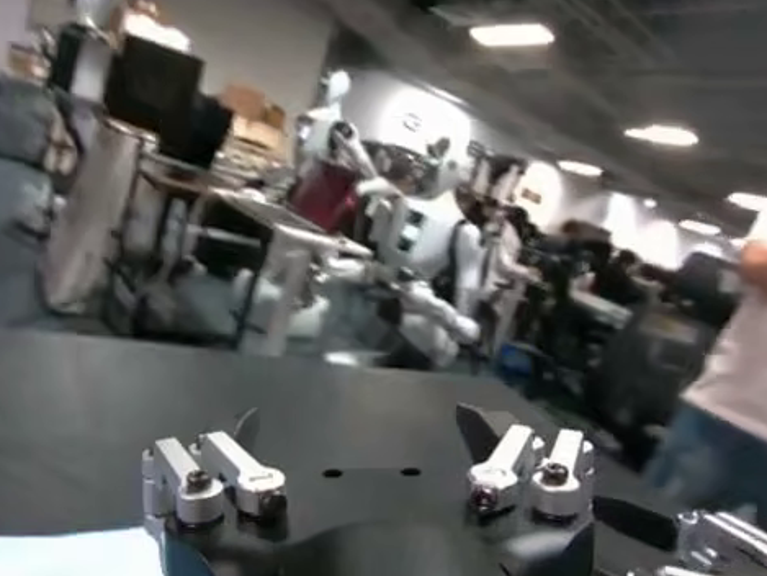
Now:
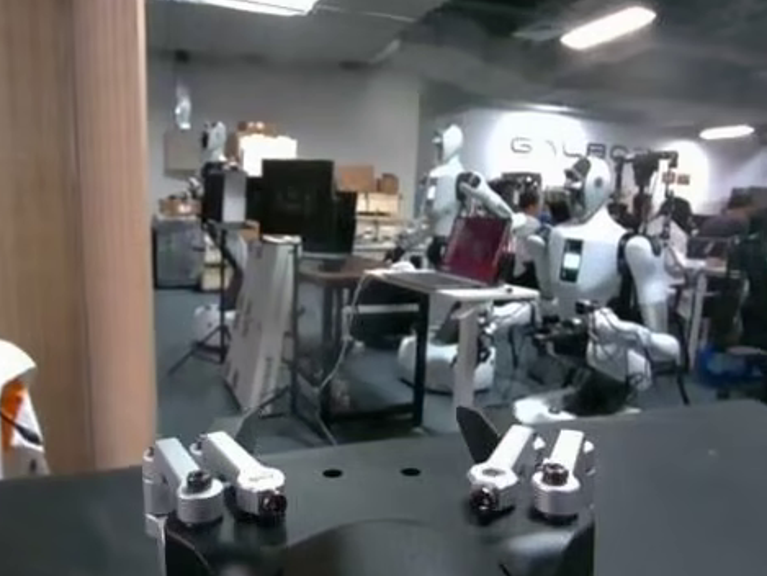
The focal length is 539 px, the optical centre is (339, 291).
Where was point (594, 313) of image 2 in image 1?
[412, 283]
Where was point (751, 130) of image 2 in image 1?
[598, 172]
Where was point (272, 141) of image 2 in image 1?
[162, 31]
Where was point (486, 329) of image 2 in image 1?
[316, 277]
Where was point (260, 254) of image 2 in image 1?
[108, 142]
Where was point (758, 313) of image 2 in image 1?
[552, 323]
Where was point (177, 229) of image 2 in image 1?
[25, 92]
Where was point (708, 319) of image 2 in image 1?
[517, 321]
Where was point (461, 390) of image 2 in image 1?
[275, 331]
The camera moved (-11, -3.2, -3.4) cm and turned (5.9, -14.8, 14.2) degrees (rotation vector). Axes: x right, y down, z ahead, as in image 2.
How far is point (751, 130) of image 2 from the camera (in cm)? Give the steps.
Match in image 1: (598, 172)
Lens distortion: small
With the camera's turn undone = (598, 172) rotated by (-5.9, 14.8, -14.2) degrees = (748, 127)
Parallax in x = 748 - 751 = -3 px, too small to triangulate
Estimated depth: about 567.9 cm
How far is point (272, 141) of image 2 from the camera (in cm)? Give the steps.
Match in image 1: (162, 31)
Lens distortion: small
With the camera's turn undone = (162, 31) rotated by (-5.9, 14.8, -14.2) degrees = (264, 139)
Parallax in x = 264 - 272 = -8 px, too small to triangulate
Estimated depth: about 679.0 cm
